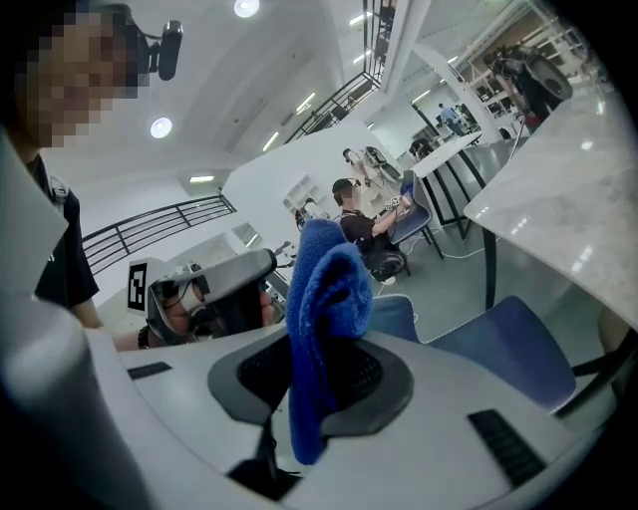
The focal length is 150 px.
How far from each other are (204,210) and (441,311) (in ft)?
16.798

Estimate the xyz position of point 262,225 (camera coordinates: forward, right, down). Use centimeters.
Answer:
(412.4, -155.1, -72.6)

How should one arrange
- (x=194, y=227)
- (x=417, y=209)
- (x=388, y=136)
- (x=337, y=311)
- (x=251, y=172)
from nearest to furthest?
(x=337, y=311) < (x=417, y=209) < (x=194, y=227) < (x=251, y=172) < (x=388, y=136)

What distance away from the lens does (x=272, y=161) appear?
3.398 meters

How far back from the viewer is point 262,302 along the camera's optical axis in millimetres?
170

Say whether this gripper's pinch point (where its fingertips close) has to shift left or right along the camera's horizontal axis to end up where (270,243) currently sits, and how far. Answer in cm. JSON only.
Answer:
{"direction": "left", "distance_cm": 134.4}

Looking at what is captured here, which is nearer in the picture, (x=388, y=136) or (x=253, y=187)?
(x=253, y=187)

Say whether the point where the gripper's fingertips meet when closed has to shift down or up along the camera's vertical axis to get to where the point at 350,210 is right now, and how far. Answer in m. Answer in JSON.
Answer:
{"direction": "up", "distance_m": 0.454}

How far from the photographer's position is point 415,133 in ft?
13.261

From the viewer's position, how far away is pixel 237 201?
4.075m

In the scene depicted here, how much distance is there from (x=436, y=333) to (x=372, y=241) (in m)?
0.984

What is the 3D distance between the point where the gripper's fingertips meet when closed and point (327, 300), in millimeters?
39

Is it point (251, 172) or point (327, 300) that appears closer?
point (327, 300)

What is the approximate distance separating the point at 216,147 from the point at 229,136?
0.661 metres

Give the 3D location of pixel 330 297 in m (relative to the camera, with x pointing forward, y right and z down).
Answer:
(0.081, 0.008, 0.026)

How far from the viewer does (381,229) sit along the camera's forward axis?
1388 mm

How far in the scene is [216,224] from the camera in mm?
3434

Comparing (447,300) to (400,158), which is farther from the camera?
(400,158)

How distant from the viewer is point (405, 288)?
1295mm

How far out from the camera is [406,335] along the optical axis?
37.7cm

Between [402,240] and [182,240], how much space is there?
383.6 cm

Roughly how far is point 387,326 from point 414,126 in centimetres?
682.4

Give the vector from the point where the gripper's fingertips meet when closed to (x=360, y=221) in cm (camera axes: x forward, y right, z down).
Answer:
(129.4, 42.5, -33.6)

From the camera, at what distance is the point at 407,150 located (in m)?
4.372

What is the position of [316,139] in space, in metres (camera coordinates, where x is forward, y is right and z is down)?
(3.001, -0.009, -2.562)

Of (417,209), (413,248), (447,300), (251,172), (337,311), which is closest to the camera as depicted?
(337,311)

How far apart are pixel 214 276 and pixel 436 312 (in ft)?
4.249
